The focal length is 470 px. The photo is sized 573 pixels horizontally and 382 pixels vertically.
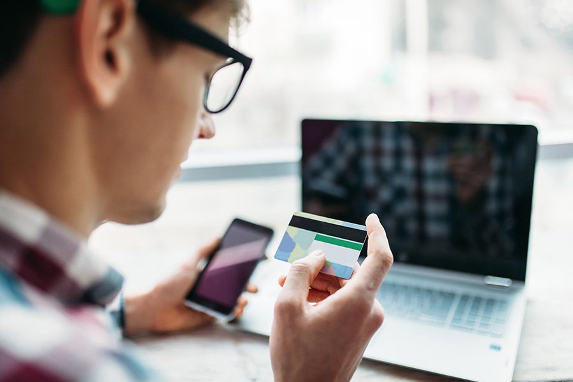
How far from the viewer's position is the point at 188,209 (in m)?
1.44

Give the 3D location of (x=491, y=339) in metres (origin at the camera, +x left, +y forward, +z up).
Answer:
(-0.32, 0.72, -0.23)

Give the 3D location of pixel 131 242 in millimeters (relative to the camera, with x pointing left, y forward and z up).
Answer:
(414, 1250, -137)

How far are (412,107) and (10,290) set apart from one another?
1.37 m

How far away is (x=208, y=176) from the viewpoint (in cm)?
139

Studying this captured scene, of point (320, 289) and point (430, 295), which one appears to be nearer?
point (320, 289)

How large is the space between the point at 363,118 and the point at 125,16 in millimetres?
657

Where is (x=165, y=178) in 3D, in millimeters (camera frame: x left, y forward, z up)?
(132, 510, 14)

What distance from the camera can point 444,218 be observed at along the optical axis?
36.6 inches

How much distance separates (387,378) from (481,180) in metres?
0.42

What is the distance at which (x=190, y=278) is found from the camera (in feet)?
2.76

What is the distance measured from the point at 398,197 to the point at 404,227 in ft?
0.20

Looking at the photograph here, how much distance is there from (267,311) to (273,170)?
0.64m

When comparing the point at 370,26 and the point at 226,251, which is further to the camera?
the point at 370,26

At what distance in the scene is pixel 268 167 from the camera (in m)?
1.41

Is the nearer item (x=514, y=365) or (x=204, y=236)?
(x=514, y=365)

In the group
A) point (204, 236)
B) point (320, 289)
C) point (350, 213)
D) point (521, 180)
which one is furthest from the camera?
point (204, 236)

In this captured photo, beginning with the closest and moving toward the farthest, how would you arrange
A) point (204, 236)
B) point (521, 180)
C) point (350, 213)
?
point (521, 180) → point (350, 213) → point (204, 236)

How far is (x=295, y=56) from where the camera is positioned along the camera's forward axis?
4.64 feet

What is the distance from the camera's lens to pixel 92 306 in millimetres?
441

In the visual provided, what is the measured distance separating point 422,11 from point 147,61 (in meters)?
1.19

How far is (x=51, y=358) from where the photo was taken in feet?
1.02

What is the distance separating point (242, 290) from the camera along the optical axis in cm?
82
